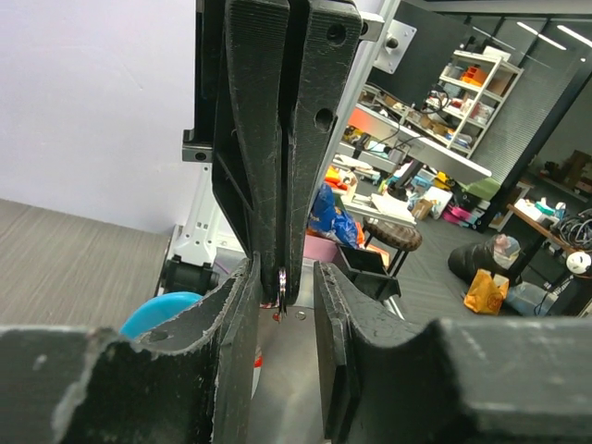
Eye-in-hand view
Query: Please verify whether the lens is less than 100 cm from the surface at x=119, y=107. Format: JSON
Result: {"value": true}
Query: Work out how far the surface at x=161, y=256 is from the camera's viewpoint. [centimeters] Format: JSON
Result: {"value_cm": 79}
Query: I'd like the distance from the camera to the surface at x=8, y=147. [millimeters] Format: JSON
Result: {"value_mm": 744}
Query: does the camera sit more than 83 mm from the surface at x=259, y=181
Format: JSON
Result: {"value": true}
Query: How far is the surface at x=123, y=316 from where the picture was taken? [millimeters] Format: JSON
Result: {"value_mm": 619}
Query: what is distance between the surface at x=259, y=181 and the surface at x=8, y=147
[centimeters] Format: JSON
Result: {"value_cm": 84}
